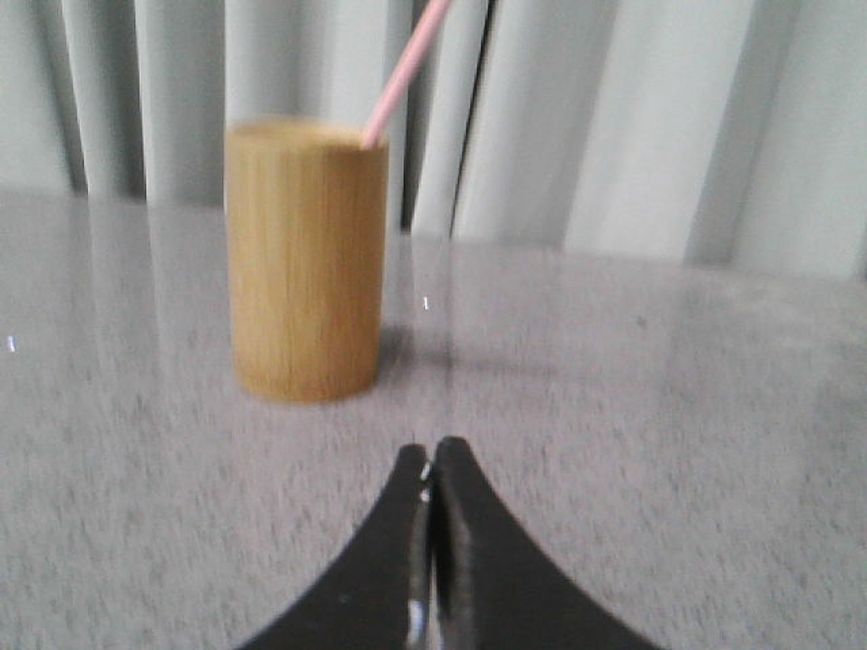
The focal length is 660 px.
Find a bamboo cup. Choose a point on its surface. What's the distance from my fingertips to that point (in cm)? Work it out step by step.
Where the fingertips would meet: pixel (442, 490), depth ≈ 11.7 cm
Bamboo cup: pixel (305, 190), depth ≈ 30.2 cm
Forward = object depth − fingertip depth = 30.2 − 11.7 = 18.5 cm
Right of the fingertips ≈ -6.1 cm
Down from the fingertips ≈ -8.7 cm
Distance = √(forward² + right² + down²) = √(18.5² + (-6.1)² + (-8.7)²) = 21.3 cm
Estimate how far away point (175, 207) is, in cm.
70.7
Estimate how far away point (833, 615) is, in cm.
23.7
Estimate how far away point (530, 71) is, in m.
0.630
